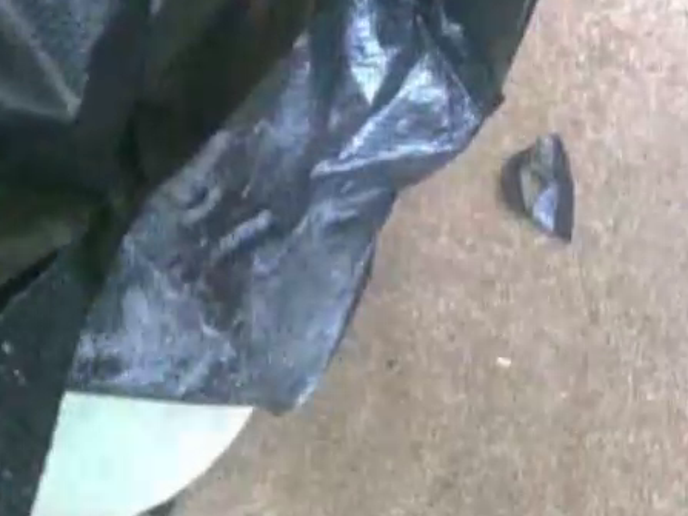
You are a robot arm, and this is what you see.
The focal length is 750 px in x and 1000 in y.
Can you tell how far the spot at (447,335) is from the camera?
[A] 39.5 centimeters
[B] 19.0 centimeters
[C] 81.9 centimeters
[D] 9.2 centimeters
[A]
How far are the spot at (687,190) and the spot at (565,151) from each other?
[A] 6.9 centimeters
[B] 14.6 centimeters
[A]
Quick one: depth of the spot at (565,151)?
[A] 42.7 centimeters
[B] 18.0 centimeters
[C] 27.7 centimeters
[A]
